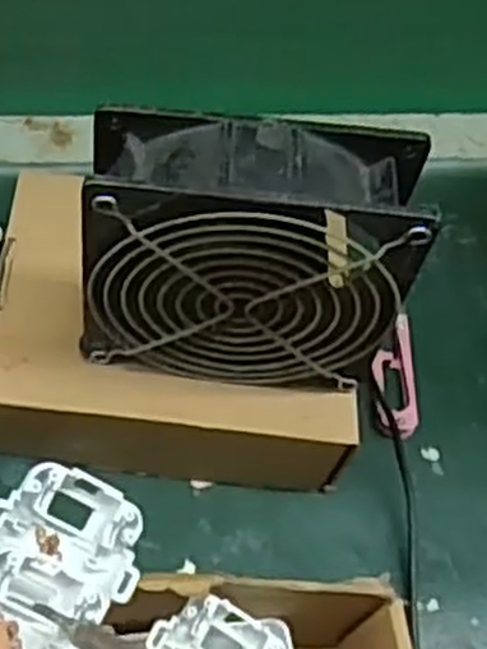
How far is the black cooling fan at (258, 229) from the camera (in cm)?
35.5
